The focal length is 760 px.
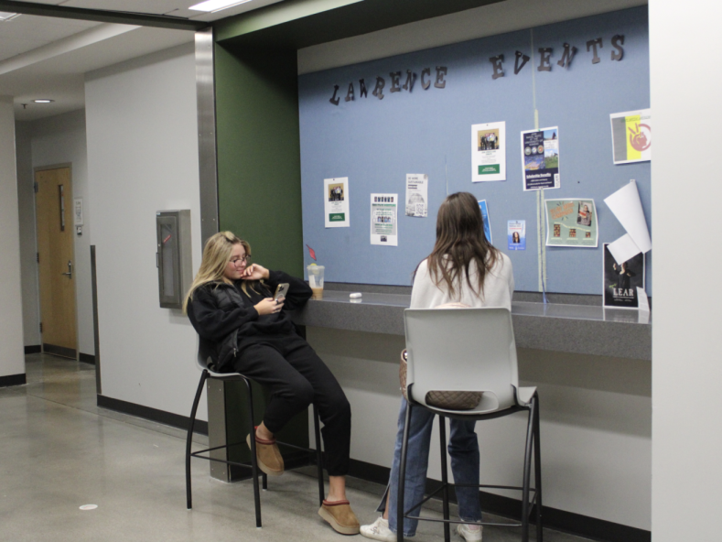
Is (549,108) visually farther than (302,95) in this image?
No

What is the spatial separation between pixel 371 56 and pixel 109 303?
10.2ft

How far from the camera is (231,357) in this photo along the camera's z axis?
3.54 metres

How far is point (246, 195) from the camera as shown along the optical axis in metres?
4.12

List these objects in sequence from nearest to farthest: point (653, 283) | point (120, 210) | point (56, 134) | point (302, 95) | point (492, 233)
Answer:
point (653, 283)
point (492, 233)
point (302, 95)
point (120, 210)
point (56, 134)

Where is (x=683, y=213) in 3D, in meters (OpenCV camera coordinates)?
(0.90, -0.16, 2.14)

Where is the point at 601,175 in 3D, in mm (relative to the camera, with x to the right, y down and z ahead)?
(969, -385, 3086)

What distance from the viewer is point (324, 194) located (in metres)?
4.24

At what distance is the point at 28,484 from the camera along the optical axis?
407cm

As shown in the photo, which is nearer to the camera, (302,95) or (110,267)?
(302,95)

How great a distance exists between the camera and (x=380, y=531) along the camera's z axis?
10.7 feet

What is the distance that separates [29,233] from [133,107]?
3906mm

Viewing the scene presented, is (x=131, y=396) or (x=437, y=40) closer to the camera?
(x=437, y=40)

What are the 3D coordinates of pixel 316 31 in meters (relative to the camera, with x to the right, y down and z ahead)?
(-0.23, -1.22, 3.87)

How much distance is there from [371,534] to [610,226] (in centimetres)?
164

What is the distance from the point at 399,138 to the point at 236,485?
201 centimetres

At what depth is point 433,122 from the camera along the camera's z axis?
3.68m

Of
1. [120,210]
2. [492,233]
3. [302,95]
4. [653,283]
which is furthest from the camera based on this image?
[120,210]

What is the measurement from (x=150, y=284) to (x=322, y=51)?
2.22m

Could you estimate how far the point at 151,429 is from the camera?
17.3 ft

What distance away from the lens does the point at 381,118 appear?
3920 millimetres

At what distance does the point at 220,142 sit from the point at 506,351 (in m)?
2.11

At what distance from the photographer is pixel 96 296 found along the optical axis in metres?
6.09
